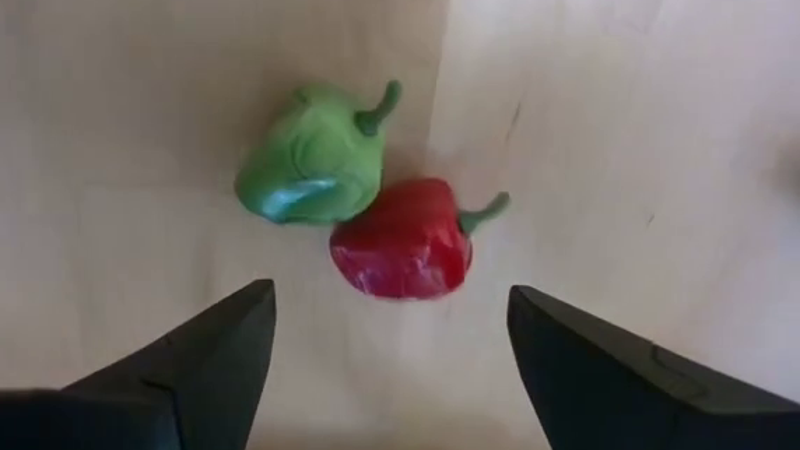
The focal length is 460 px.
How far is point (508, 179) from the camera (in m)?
0.126
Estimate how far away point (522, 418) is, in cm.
17.5
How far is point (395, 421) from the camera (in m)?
0.178
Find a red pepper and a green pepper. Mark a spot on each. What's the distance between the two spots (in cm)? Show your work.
Red pepper: at (407, 241), depth ≈ 11.0 cm
Green pepper: at (312, 157), depth ≈ 9.7 cm
Difference across the image ≈ 2.8 cm
Depth difference = 11.0 - 9.7 = 1.3 cm
Total distance = sqrt(difference across the image^2 + depth difference^2) = sqrt(2.8^2 + 1.3^2) = 3.1 cm
